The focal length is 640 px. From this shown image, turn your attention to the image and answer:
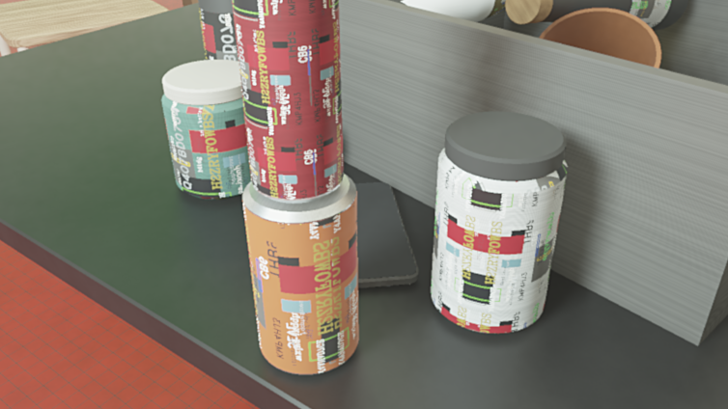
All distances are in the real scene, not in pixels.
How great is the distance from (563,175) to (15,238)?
464 millimetres

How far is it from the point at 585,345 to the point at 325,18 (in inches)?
10.89

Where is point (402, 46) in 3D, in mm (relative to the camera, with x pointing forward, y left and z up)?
(538, -32, 133)

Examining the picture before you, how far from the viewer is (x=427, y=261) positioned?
513mm

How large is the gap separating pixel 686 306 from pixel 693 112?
0.132 metres

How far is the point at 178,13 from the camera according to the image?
3.813ft

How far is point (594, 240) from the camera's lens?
18.26 inches

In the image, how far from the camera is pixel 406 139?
1.889ft

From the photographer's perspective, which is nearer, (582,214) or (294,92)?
(294,92)

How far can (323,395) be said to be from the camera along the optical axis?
397 mm

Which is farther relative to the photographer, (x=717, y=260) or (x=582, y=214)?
(x=582, y=214)

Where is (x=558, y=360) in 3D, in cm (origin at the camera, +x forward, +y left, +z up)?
(42.1, -12.6, -10.1)

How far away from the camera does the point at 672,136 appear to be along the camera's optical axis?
393mm

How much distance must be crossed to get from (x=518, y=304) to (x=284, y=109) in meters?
0.208

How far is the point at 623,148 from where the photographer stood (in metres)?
0.420

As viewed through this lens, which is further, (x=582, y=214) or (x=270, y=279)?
(x=582, y=214)

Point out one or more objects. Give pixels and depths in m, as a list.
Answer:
- can [305,278]: 0.366 m
- jar [207,128]: 0.553 m

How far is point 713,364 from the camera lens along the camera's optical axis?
16.47 inches
